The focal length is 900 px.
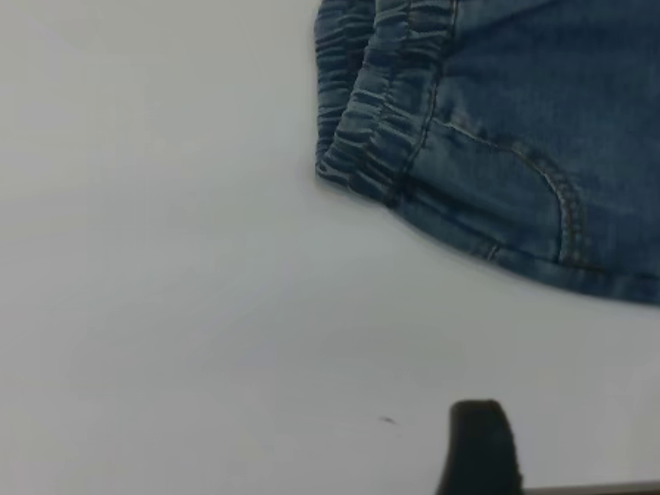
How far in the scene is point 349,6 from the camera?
496 millimetres

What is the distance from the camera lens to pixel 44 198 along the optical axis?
474 mm

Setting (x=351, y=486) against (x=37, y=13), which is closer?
(x=351, y=486)

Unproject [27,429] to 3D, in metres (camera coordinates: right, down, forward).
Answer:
(-0.134, 0.081, 0.410)

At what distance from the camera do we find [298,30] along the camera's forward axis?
518 millimetres

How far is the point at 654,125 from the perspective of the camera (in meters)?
0.46

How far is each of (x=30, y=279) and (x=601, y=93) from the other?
0.30 meters

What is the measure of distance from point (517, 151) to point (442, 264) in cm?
7.0

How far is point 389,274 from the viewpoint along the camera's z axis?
0.44 m

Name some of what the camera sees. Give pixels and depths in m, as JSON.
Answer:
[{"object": "pants", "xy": [634, 118], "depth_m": 0.457}, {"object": "waistband", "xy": [379, 87], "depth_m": 0.466}]

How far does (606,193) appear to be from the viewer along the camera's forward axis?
442 millimetres

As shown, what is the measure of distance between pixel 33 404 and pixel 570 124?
292mm

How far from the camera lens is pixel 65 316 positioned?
440 mm

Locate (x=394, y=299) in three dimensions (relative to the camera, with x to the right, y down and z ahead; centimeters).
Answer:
(3.1, 2.5, 43.3)

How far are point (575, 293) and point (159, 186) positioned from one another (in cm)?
21.7

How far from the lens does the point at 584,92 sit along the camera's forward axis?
1.520 feet
